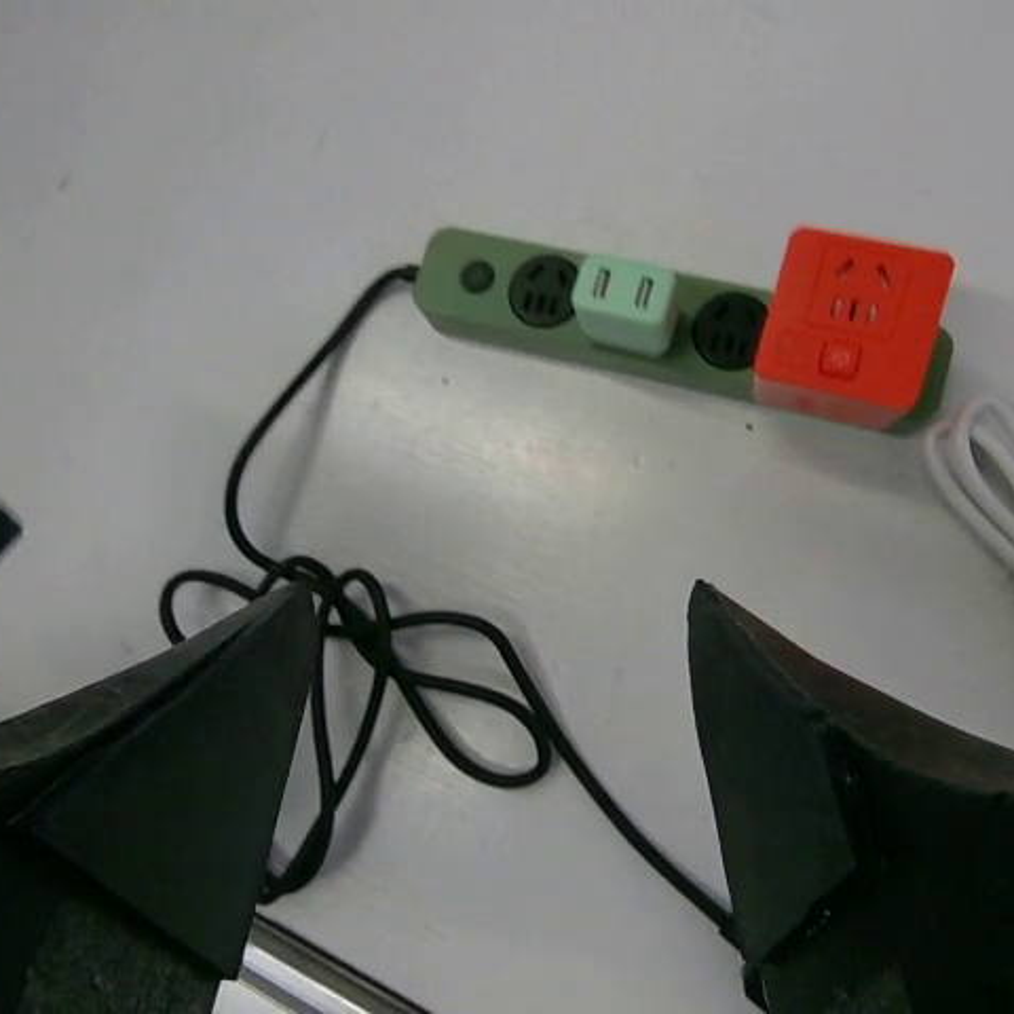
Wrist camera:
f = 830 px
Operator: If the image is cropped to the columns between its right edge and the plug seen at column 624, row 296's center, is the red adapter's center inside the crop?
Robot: Yes.
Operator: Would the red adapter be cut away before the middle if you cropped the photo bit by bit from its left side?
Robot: No.
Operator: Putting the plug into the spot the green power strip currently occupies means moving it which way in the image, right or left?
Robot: Left.
